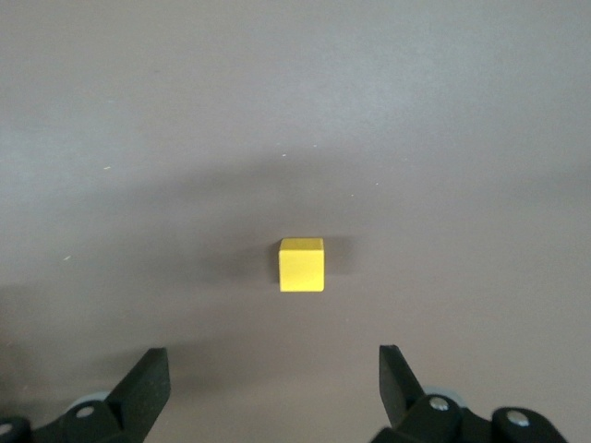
Query: Guess how far the yellow block at (302,265) is from the lens.
Result: 40.4 cm.
Query: I want to know how far the point at (200,54) is from the camera.
Result: 39.2 cm.
Query: What is the depth value of the point at (545,141)?
Result: 40.4 cm.
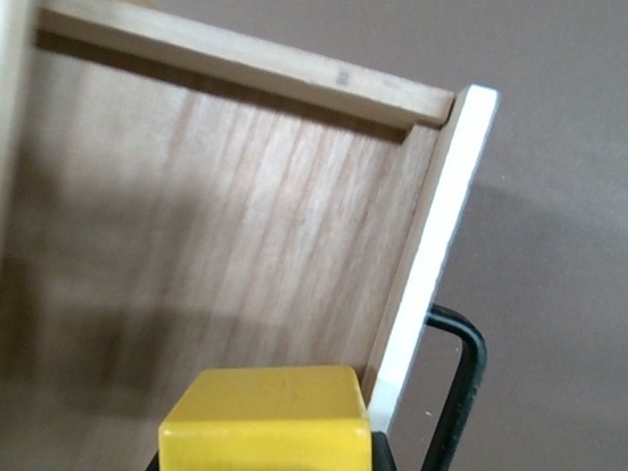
Query: Guess how far the point at (73,61) is from the lens.
Result: 20.9 cm.
Query: I want to know how far the point at (152,174) is from the camera.
Result: 21.0 cm.
Query: What is the depth value of the point at (481,352)?
Result: 18.0 cm.
